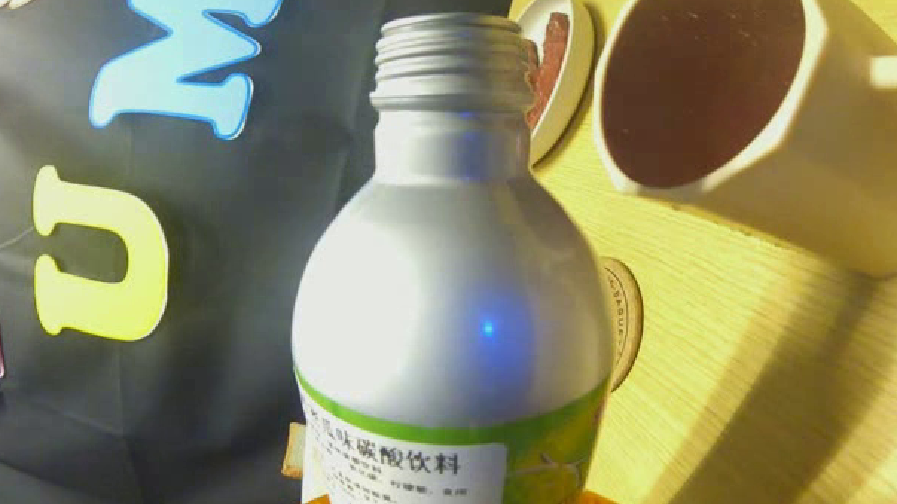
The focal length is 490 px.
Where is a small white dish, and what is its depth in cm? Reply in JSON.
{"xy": [554, 3], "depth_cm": 38.6}
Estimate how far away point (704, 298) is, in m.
0.226
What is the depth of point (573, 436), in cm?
8.6
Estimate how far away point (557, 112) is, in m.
0.352
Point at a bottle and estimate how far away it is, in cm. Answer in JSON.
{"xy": [454, 304], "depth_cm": 7.3}
